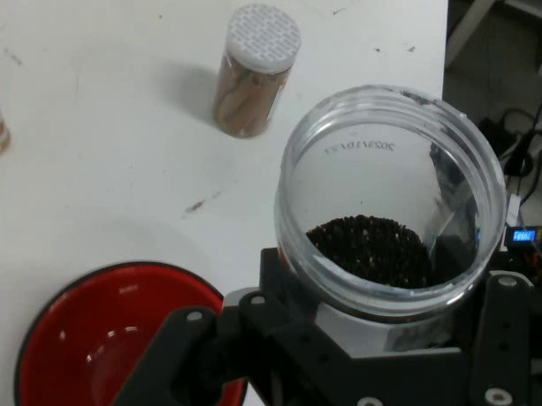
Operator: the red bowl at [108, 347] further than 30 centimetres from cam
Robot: yes
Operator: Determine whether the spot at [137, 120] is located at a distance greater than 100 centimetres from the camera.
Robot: no
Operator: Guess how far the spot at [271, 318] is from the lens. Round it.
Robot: 13 centimetres
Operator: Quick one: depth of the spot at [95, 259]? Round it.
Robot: 46 centimetres
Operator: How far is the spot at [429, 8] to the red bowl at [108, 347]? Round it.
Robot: 57 centimetres
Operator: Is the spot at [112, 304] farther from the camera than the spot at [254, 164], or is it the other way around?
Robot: the spot at [254, 164]
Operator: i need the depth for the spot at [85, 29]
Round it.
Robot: 56 centimetres
